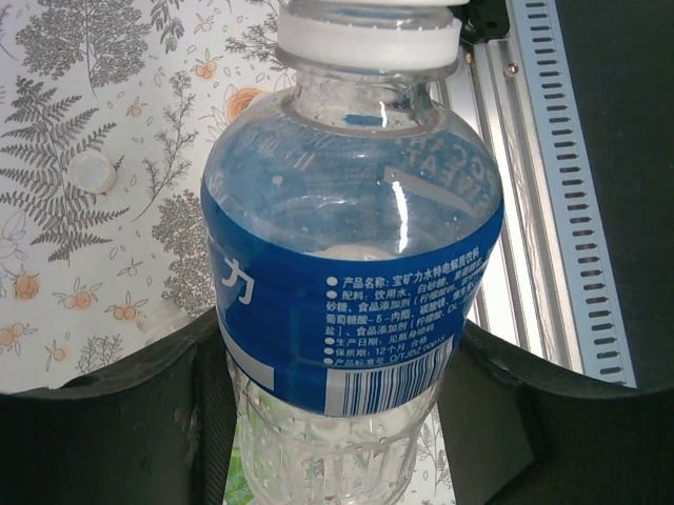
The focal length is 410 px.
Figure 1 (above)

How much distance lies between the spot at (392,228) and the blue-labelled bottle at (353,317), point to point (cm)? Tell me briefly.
My estimate is 1.6 cm.

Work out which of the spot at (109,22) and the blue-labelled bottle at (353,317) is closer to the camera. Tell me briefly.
The blue-labelled bottle at (353,317), it seems.

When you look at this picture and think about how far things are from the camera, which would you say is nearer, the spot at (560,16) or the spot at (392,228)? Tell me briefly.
The spot at (392,228).

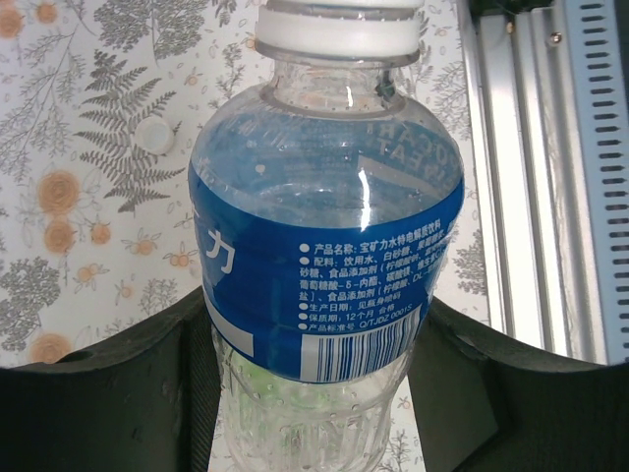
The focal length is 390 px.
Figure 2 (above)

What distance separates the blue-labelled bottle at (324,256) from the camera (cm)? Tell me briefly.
It's 6.8 cm away.

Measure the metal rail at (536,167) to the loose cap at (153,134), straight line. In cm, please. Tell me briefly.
Straight line: 33.4 cm.

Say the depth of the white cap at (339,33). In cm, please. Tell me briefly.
About 6.3 cm from the camera.

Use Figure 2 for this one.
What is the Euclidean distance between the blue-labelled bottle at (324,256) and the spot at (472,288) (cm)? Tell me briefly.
Looks like 28.4 cm.

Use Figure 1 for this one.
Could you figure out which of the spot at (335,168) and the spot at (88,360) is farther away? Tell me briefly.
The farther one is the spot at (88,360).

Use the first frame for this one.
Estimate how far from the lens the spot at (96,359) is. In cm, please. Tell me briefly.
Maybe 30.6 cm.

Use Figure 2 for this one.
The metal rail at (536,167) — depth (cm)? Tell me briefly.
Roughly 32.2 cm from the viewpoint.

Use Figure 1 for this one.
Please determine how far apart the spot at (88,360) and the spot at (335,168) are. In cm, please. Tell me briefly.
The distance is about 31.2 cm.

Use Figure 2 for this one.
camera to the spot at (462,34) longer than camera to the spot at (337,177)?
yes

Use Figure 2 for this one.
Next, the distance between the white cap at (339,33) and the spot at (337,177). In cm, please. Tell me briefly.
Best guess: 2.4 cm.

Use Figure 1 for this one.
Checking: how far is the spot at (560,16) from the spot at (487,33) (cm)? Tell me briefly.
Roughly 7.8 cm.

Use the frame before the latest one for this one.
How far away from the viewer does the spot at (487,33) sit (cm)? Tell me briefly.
That's 34.8 cm.

